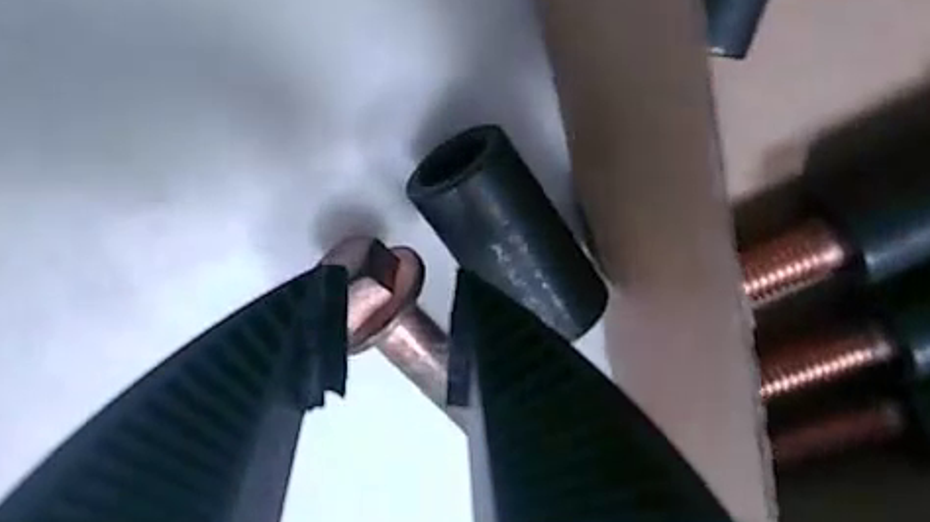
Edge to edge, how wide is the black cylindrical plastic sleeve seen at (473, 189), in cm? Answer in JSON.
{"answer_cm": 1.8}
